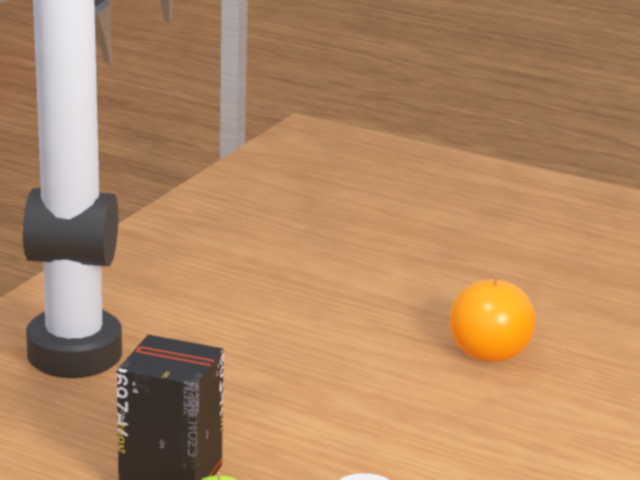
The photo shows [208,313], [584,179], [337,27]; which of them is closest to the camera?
[208,313]

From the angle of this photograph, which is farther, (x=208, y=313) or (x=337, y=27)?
(x=337, y=27)

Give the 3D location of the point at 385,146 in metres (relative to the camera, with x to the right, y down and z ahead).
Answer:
(0.082, -0.118, 2.275)

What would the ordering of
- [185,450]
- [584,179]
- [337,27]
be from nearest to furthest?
[185,450] → [584,179] → [337,27]

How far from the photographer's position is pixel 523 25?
5068 millimetres

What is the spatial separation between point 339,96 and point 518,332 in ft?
9.212

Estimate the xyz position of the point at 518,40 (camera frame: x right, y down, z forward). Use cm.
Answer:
(54.3, -54.6, 494.7)

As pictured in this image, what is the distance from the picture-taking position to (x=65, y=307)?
66.97 inches

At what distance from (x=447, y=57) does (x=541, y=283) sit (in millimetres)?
2915

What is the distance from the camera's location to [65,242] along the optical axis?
5.456 ft

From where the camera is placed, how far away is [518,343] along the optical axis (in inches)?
68.57

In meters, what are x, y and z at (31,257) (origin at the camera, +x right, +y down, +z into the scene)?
(-0.268, 0.016, 1.682)

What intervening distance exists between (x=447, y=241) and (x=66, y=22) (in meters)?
0.607

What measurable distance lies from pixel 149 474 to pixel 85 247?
9.66 inches

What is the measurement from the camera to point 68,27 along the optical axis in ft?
5.182

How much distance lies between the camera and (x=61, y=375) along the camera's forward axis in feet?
5.611

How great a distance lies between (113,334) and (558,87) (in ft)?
9.975

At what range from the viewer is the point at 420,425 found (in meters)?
1.659

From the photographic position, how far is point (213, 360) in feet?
4.966

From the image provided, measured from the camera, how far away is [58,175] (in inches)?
64.68

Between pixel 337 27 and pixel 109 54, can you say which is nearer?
pixel 109 54

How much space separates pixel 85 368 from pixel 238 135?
1.657 metres

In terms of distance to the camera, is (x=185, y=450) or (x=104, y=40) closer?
(x=185, y=450)
